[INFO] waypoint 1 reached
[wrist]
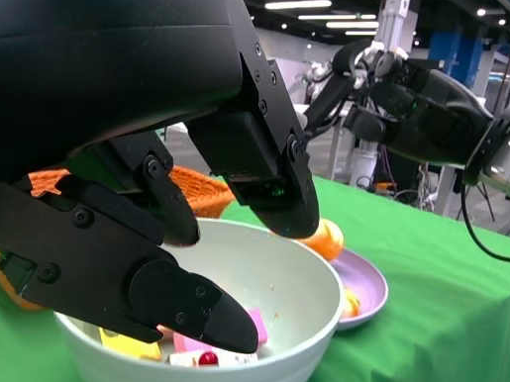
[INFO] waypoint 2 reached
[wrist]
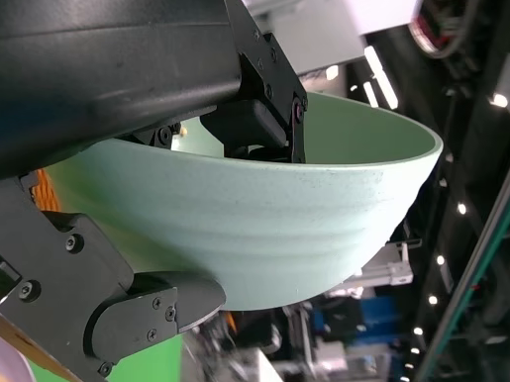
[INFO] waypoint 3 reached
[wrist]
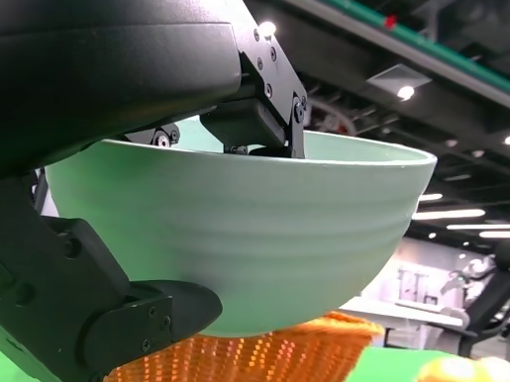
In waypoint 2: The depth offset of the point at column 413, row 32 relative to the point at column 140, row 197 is 192 in.
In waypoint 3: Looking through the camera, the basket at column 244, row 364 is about 12 in away.
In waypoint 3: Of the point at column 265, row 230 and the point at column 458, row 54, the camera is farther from the point at column 458, row 54.
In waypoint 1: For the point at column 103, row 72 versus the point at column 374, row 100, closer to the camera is the point at column 103, row 72.
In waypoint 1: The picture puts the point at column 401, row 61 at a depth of 15 in.
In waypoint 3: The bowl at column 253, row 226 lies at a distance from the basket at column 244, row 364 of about 10 in.
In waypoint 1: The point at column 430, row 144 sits 16 in from the camera.
